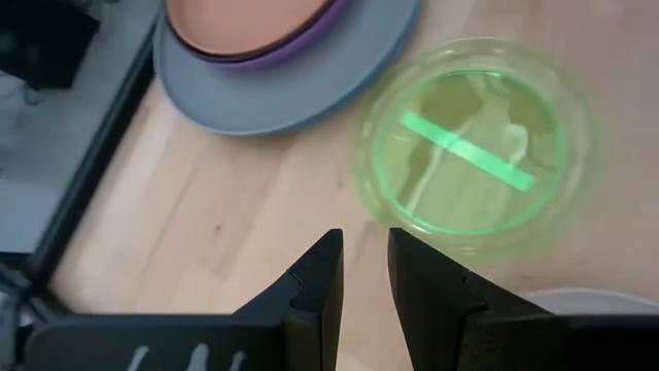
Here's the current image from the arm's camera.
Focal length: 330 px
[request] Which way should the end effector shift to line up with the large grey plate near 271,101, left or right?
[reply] For the large grey plate near 271,101, it's left.
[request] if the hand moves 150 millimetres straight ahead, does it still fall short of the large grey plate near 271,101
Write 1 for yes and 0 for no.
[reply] 1
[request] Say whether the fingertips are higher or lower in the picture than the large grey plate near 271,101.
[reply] The fingertips are lower in the picture.
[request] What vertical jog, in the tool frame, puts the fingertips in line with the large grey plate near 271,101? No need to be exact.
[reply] Roughly 28 millimetres up.
